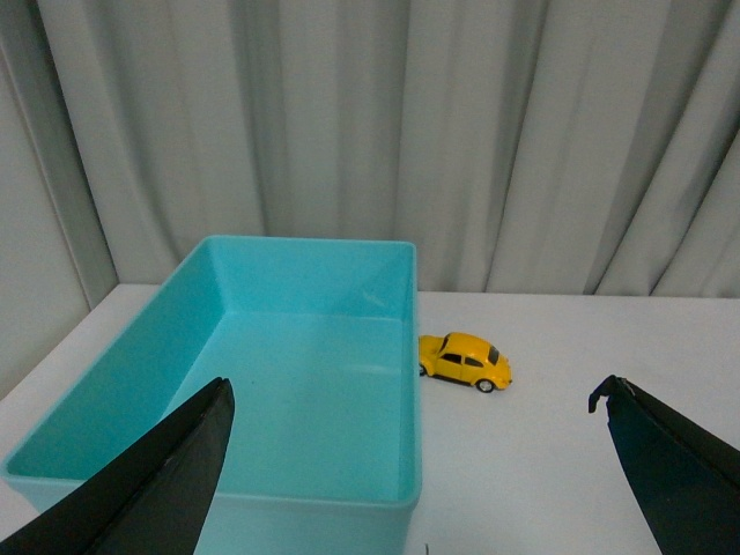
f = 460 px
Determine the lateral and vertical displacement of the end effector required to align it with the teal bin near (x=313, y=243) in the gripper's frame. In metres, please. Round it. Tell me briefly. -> It's 0.07 metres to the left and 0.15 metres down.
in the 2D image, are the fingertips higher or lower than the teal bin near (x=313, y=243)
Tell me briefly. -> The fingertips are lower in the 2D image.
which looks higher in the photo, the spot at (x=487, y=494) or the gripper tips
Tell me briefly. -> In the photo, the gripper tips appear higher than the spot at (x=487, y=494).
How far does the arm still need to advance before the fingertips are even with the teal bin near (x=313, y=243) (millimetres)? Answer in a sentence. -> Measured along the approach axis, the fingertips are short of the teal bin near (x=313, y=243) by 390 millimetres.
